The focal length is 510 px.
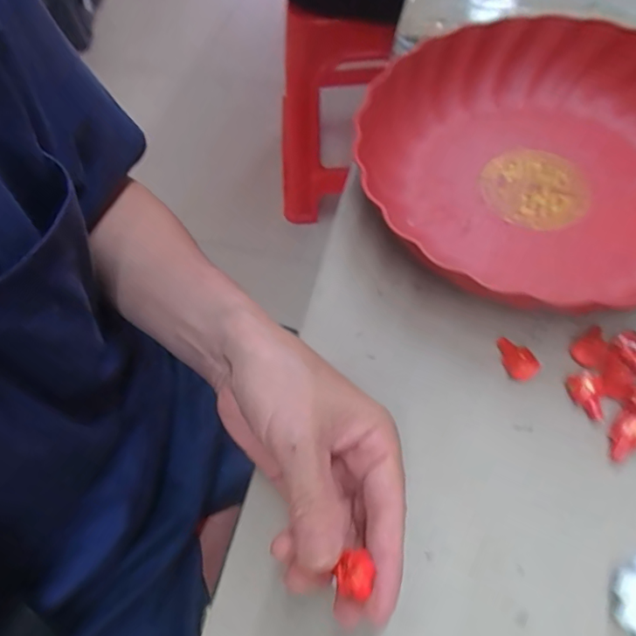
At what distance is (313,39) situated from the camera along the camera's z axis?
3.030 feet

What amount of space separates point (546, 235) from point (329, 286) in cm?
14.6

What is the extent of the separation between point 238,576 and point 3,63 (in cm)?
25.8

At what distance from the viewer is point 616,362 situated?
0.29 m

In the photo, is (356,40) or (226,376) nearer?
(226,376)

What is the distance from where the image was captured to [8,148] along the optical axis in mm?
237

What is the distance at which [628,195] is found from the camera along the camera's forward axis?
1.145ft

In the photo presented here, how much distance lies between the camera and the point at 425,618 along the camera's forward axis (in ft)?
0.79

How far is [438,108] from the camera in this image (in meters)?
0.39

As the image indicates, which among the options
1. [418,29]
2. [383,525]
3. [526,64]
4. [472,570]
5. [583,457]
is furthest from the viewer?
[418,29]

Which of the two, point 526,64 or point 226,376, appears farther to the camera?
point 526,64

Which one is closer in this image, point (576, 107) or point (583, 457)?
point (583, 457)

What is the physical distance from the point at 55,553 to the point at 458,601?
24.0 centimetres

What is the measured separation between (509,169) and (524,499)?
226 mm

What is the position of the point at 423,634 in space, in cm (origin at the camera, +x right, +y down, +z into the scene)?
(4.9, 14.6, 23.7)

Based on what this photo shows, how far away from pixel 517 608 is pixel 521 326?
15.2 cm

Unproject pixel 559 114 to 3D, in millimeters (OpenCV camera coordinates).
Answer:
(182, -154, 387)

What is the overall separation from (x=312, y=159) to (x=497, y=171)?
79.3 cm

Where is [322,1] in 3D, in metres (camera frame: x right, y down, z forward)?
(0.008, -0.502, 0.815)

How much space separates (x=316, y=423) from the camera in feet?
0.71

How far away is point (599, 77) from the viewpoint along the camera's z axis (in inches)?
14.84

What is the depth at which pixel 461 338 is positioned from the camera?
1.012ft

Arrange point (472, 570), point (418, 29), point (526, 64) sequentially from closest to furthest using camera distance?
point (472, 570)
point (526, 64)
point (418, 29)
